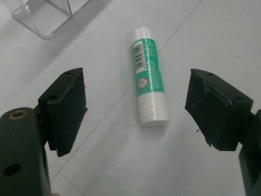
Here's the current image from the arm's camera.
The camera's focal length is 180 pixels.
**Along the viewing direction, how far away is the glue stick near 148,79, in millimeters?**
It's about 158 millimeters away.

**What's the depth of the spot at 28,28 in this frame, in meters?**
I'd estimate 0.194 meters.

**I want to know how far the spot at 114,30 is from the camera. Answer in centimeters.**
Maybe 20.2 centimeters.

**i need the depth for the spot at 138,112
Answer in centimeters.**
16.1 centimeters, roughly.

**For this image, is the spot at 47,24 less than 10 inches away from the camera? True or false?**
true

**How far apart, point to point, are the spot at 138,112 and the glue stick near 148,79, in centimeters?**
My estimate is 3.1 centimeters.

